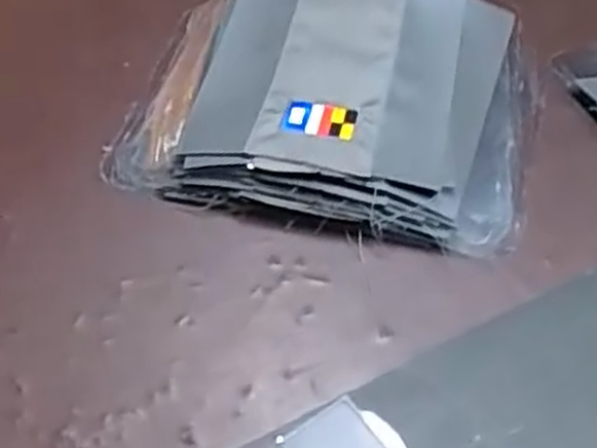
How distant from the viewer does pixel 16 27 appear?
1303mm

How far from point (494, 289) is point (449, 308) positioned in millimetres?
33

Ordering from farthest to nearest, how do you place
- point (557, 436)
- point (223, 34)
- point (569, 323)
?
point (223, 34) > point (569, 323) > point (557, 436)

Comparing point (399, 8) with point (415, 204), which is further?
point (399, 8)

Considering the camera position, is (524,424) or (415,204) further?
(415,204)

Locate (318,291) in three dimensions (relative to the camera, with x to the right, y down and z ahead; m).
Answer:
(0.012, 0.041, 0.493)

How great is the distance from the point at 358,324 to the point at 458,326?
0.194 ft

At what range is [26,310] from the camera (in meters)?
0.477

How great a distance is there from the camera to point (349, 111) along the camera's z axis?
1.806 feet

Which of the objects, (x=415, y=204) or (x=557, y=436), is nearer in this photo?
(x=557, y=436)

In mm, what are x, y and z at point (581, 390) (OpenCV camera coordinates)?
(154, 91, 441)

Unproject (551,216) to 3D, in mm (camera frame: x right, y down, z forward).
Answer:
(169, -5, 538)

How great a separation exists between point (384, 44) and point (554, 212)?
0.568 feet

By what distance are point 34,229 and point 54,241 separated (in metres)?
0.018

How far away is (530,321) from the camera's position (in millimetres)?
475

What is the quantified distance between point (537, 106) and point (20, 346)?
404 millimetres

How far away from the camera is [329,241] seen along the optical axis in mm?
513

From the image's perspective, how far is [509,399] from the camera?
0.438 m

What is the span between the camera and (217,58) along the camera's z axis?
1.960 feet

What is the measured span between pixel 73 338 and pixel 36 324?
2.5 cm

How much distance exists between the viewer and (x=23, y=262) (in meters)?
0.506

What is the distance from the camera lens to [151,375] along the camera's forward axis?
448mm

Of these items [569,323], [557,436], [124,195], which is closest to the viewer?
[557,436]
